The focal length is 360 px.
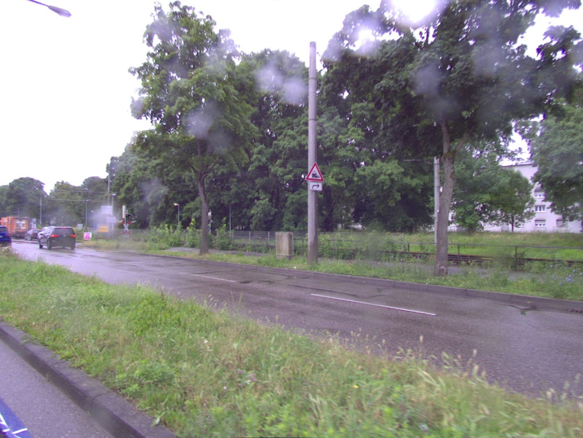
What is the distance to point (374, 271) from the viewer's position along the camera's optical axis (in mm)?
12179

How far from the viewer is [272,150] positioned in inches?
1428

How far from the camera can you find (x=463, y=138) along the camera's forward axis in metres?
12.9

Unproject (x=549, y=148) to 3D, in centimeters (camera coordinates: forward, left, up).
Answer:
(2190, -1511, 403)

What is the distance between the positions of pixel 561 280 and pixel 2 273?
44.0ft

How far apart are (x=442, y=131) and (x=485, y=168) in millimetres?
20687

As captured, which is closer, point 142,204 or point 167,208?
point 167,208

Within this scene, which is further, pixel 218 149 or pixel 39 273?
pixel 218 149

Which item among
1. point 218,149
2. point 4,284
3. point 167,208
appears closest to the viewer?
point 4,284

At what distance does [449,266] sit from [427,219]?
25.2 metres

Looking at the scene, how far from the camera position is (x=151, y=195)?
51877 mm

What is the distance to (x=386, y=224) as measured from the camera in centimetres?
3366

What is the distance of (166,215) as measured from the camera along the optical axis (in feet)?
185

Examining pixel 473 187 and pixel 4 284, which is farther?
pixel 473 187

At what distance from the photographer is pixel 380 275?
11717mm

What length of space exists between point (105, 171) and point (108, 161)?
303cm

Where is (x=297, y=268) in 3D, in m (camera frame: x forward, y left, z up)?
(13.90, -0.21, -1.83)

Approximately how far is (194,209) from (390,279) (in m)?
38.5

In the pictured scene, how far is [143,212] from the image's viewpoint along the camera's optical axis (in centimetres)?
6176

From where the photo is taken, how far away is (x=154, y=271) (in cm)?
1341

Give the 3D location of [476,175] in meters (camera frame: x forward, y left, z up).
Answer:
(29.42, -14.67, 3.36)

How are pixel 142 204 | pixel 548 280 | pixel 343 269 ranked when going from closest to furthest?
pixel 548 280 < pixel 343 269 < pixel 142 204

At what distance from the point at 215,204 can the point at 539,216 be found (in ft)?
213
